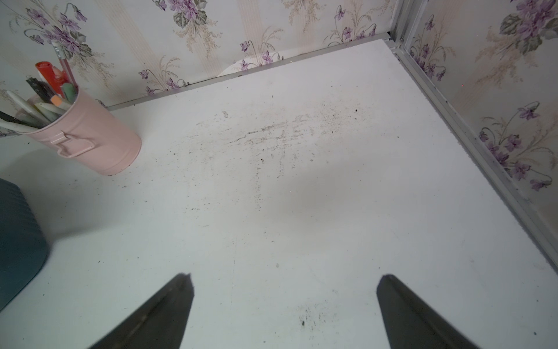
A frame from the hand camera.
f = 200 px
### Is the pink pen cup less than 20 cm from the gripper's fingertips?
No.

